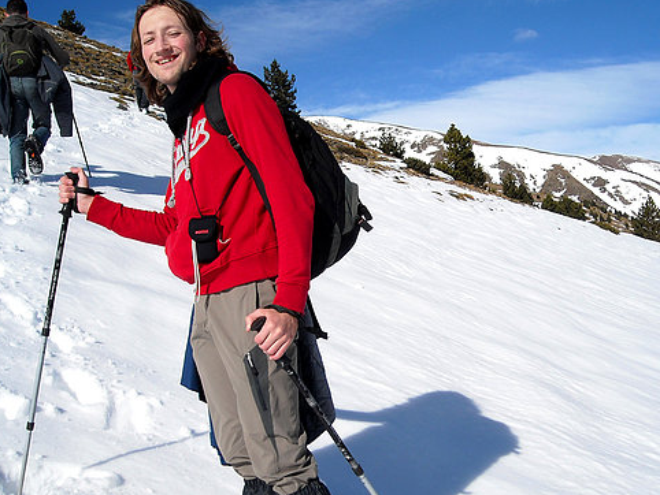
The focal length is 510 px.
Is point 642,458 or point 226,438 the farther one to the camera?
point 642,458

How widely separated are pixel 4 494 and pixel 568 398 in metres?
5.04

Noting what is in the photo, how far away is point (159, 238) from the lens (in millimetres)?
2368

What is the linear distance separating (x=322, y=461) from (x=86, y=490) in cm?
134

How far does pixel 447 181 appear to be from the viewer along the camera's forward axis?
24089 millimetres

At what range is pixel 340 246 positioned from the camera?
189 centimetres

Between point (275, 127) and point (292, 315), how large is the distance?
2.08 ft

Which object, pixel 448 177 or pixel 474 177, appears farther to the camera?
pixel 474 177

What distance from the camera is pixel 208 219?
5.94ft

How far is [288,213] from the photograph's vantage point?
1.66m

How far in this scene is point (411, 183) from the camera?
63.8ft

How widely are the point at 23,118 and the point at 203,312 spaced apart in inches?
246

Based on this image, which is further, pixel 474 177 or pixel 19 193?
pixel 474 177

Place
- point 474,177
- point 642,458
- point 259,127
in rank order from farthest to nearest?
point 474,177 > point 642,458 > point 259,127

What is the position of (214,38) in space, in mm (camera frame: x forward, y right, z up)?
(2025, -446, 812)

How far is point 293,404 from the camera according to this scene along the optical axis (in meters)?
1.80

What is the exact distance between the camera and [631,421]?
5.08 m

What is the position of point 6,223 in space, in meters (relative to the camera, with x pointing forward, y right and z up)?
(5.55, -3.37, 0.25)

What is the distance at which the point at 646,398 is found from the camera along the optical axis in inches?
229

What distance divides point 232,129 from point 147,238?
85 cm

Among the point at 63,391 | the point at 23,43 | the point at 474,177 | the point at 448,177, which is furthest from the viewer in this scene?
the point at 474,177

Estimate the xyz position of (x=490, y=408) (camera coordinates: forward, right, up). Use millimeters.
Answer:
(4622, 1508, -1507)

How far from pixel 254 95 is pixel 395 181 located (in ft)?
58.2
